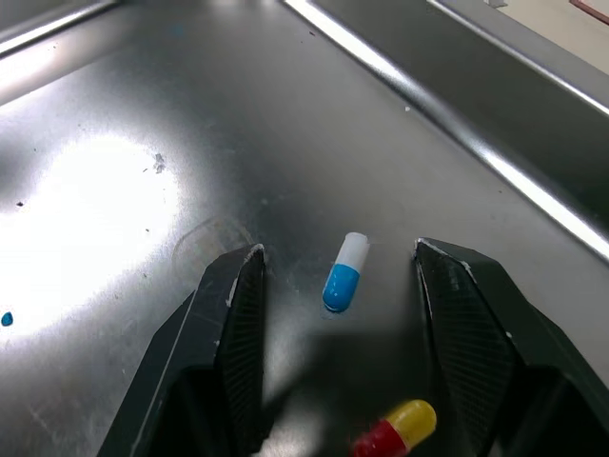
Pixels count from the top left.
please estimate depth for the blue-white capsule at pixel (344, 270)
10.0 cm.
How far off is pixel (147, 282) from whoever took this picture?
10.1 cm.
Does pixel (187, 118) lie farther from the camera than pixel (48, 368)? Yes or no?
Yes.
